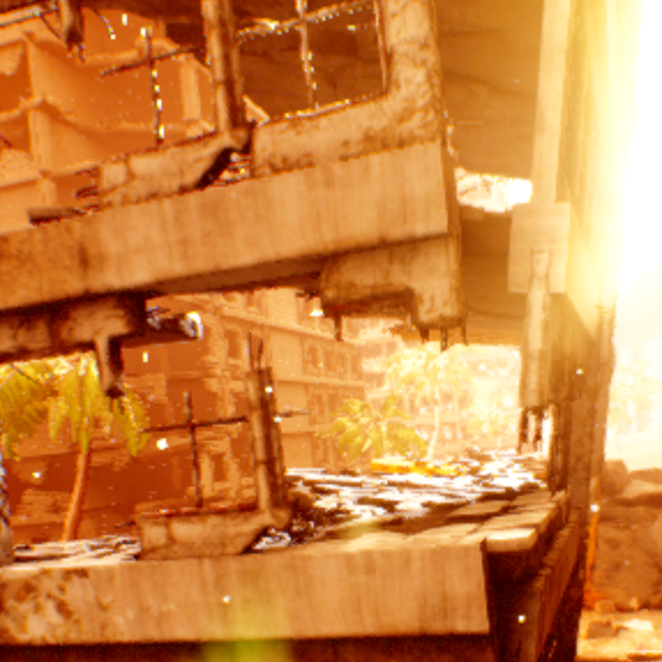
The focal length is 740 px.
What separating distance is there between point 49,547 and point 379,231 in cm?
606

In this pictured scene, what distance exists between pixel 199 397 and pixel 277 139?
3939 centimetres

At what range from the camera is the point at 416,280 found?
18.9ft

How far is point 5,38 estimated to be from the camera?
1504 inches

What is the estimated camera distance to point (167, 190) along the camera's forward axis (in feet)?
21.9

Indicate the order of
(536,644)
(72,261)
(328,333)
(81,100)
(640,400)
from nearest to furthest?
(536,644), (72,261), (81,100), (328,333), (640,400)

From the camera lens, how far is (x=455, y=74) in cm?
984

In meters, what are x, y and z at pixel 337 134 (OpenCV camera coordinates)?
(0.11, -1.47, 6.13)

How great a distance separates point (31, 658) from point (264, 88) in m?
7.72

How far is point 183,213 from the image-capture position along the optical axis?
650 cm

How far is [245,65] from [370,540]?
6.69 metres

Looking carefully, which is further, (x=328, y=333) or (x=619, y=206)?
(x=328, y=333)

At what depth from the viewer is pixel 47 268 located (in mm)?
6990

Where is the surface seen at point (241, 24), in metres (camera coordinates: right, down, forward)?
(-0.98, -3.60, 9.91)

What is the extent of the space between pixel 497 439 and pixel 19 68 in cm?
5226

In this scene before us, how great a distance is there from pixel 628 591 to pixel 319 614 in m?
10.9

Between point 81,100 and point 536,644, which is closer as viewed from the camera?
point 536,644

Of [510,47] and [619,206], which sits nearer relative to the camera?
[510,47]

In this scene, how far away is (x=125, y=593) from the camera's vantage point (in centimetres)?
640

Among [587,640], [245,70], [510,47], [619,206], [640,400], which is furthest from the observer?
[640,400]

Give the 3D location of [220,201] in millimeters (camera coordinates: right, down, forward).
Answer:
(-835, -978, 6374)

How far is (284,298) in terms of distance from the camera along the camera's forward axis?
4660 centimetres

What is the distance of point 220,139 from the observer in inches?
258
